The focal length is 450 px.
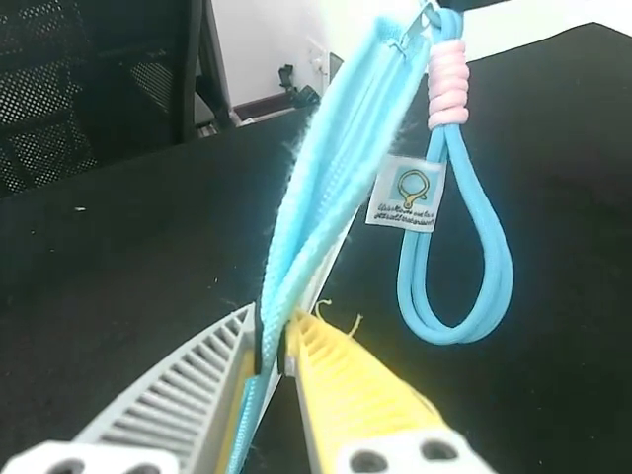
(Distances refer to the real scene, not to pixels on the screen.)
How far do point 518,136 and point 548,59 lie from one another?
193mm

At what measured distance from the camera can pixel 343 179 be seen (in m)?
0.136

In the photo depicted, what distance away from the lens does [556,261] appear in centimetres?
35.4

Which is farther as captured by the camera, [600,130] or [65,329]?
[600,130]

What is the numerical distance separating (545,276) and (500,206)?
8.1 centimetres

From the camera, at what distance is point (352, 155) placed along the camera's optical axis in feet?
0.450

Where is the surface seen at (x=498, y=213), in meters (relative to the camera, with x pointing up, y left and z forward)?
(0.015, -0.169, 0.394)

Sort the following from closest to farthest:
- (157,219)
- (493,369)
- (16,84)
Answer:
1. (493,369)
2. (157,219)
3. (16,84)

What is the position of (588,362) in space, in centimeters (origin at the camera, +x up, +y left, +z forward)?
(-8.5, -18.3, 29.1)

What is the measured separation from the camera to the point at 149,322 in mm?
341

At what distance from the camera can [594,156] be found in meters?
0.438

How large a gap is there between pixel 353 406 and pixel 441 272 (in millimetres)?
282

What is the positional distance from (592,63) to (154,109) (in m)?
0.598

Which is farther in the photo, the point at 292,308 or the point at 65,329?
the point at 65,329

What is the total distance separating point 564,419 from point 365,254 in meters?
0.174

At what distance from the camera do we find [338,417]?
8.6 centimetres

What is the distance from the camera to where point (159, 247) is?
40.0cm

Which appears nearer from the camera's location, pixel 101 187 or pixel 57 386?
pixel 57 386

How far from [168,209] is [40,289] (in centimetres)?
12.7

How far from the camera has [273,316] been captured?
0.125 m

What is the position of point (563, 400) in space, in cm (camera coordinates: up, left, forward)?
(-10.3, -15.8, 27.5)

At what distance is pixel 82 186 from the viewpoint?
476 millimetres

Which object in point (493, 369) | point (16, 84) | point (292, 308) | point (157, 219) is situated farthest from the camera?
point (16, 84)
